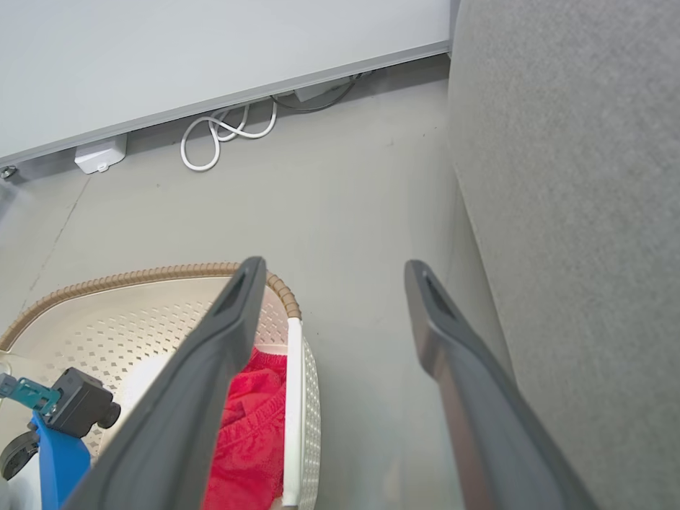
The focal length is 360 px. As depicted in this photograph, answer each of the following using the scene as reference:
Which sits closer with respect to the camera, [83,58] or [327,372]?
[327,372]

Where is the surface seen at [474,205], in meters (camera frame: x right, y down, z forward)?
(0.110, -0.041, 0.288)

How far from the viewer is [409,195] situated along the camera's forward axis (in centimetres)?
50.6

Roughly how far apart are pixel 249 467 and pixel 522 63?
33.9 cm

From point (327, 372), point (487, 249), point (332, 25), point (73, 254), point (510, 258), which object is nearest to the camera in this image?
point (510, 258)

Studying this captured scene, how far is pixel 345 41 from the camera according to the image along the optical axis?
21.59 inches

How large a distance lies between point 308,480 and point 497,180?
0.240m

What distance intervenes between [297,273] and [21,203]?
0.653 m

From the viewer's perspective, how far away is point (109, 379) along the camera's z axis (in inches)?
15.64

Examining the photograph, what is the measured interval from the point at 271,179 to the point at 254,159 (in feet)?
0.226

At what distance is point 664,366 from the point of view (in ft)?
0.338

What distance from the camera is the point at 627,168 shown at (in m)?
0.117

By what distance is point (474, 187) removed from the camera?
28.2cm

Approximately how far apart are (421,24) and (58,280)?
2.325 ft

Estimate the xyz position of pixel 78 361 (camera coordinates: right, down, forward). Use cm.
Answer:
(-27.9, 11.3, 36.6)

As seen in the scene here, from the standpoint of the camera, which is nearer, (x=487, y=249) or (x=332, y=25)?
(x=487, y=249)

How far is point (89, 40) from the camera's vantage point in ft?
1.673

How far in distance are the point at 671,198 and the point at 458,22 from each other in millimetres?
278

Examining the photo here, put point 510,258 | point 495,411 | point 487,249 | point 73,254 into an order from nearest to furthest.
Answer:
1. point 495,411
2. point 510,258
3. point 487,249
4. point 73,254

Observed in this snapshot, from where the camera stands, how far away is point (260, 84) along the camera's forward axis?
596 mm

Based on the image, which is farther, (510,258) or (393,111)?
(393,111)

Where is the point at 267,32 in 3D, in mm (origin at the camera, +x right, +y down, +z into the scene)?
(-110, -340, 526)

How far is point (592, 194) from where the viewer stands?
0.133 m
